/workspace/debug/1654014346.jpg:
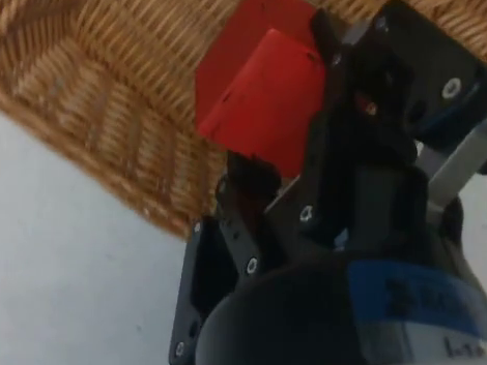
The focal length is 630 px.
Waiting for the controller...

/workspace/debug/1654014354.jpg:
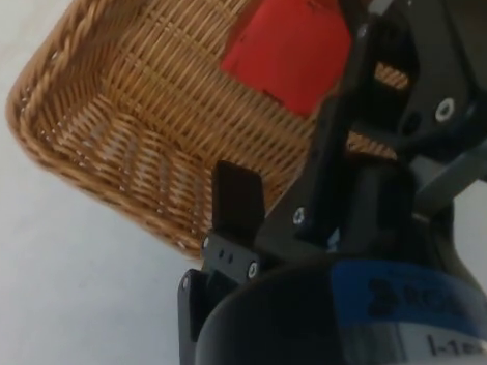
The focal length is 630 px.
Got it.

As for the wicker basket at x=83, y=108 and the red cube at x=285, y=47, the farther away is the wicker basket.
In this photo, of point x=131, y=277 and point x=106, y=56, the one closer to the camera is point x=106, y=56.
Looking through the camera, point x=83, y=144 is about 35.0 centimeters away.
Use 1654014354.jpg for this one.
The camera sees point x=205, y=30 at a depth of 34.3 centimeters.
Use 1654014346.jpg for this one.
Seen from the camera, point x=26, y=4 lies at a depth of 27.4 centimeters.
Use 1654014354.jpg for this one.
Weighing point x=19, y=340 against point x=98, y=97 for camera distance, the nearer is point x=98, y=97.
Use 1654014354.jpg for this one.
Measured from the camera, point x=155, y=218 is 35.7 centimeters away.
